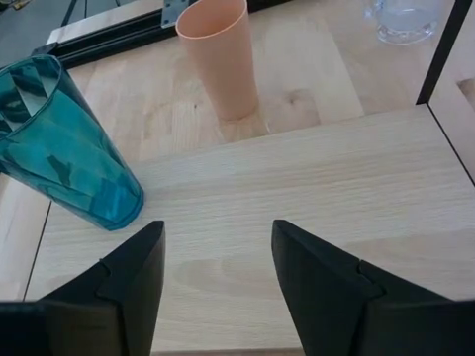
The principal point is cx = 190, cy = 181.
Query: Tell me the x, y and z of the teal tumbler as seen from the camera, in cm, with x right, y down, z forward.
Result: [-10.2, -3.3, 19.7]
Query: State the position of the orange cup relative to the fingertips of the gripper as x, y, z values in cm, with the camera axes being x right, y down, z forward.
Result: [1.6, -20.2, 25.8]
